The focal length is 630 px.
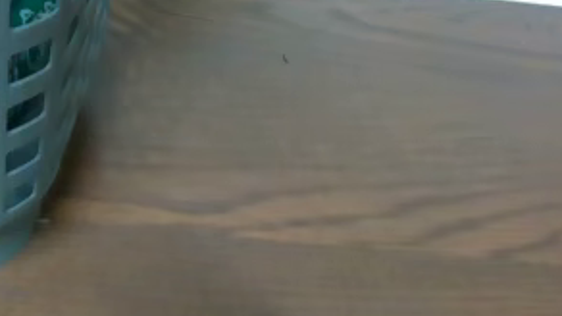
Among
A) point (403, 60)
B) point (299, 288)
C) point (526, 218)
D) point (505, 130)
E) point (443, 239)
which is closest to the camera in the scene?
point (299, 288)

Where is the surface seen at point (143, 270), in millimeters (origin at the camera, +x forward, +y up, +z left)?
(299, -55, 67)

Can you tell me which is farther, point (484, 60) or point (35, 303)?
point (484, 60)

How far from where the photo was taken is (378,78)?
1.643 ft

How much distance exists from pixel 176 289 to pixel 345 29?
326 mm

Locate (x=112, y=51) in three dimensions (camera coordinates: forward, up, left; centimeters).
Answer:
(45.1, 8.0, 12.5)

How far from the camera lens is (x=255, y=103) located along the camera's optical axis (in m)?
0.44

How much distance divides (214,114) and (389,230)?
5.23 inches

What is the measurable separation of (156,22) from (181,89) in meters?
0.10

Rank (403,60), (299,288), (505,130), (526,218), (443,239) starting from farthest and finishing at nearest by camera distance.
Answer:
1. (403,60)
2. (505,130)
3. (526,218)
4. (443,239)
5. (299,288)

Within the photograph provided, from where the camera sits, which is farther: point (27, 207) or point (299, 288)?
point (299, 288)

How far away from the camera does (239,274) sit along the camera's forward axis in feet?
1.03

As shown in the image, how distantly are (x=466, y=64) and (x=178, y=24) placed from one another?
236 millimetres

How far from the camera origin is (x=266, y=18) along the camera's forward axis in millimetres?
541

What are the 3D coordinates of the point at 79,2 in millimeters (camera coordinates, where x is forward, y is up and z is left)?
(243, 63, 81)

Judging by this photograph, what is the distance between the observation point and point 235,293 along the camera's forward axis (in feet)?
0.99

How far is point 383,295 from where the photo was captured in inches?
12.85

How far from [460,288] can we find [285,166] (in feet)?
0.38

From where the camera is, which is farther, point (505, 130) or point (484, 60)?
point (484, 60)

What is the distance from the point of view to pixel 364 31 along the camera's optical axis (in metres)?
0.56

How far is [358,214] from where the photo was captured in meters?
0.37

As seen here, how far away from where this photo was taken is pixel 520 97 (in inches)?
20.53

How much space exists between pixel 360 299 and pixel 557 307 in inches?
4.10
